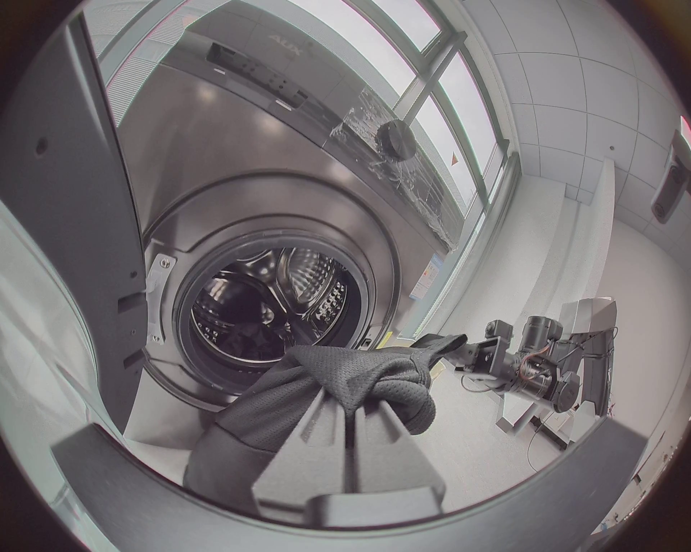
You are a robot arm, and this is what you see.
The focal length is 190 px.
[request] whats closer to the camera the point at [200, 163] or the point at [208, 392]
[reply] the point at [200, 163]
[request] Depth-wise, the point at [371, 275] or the point at [229, 212]: which comes first?
[reply] the point at [229, 212]
[request] Relative to the camera, is the point at [401, 146] nearer than the point at [398, 283]?
[reply] yes
[request] Give the depth of the point at [238, 152] relative to the camera.
[reply] roughly 14.7 centimetres
